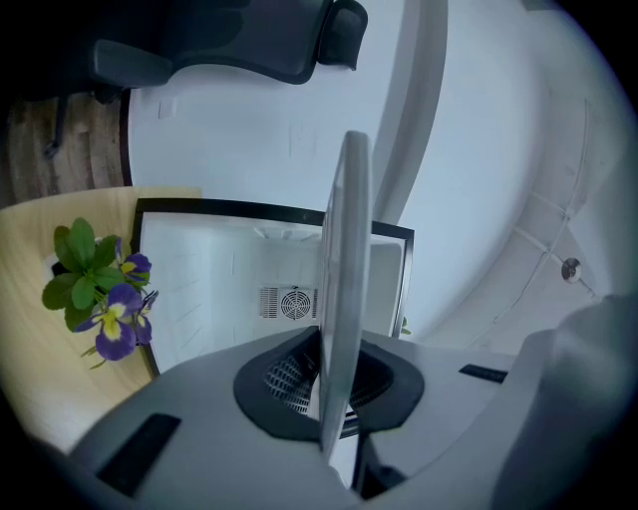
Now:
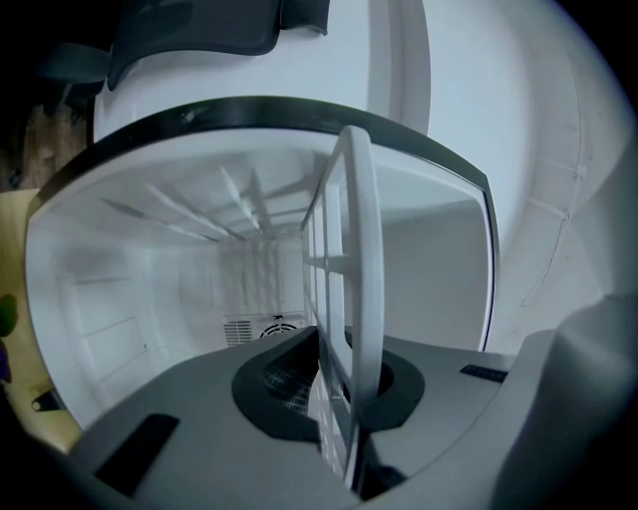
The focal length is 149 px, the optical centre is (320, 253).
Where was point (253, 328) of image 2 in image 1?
[279, 292]
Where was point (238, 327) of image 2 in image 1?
[269, 291]
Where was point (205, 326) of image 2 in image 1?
[247, 289]
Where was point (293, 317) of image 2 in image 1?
[306, 288]
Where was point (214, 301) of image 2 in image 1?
[256, 273]
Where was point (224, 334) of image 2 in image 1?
[259, 295]
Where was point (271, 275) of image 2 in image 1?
[295, 261]
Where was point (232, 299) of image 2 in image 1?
[269, 273]
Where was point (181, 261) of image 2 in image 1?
[236, 246]
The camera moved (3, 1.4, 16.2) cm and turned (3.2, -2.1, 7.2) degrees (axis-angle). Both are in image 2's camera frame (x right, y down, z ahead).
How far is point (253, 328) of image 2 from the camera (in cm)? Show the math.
Same point in image 1: (279, 292)
Lens distortion: too large to triangulate
Estimated depth ~ 22.0 cm
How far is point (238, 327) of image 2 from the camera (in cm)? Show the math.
Same point in image 1: (269, 291)
Lens distortion: too large to triangulate
Estimated depth ~ 21.5 cm
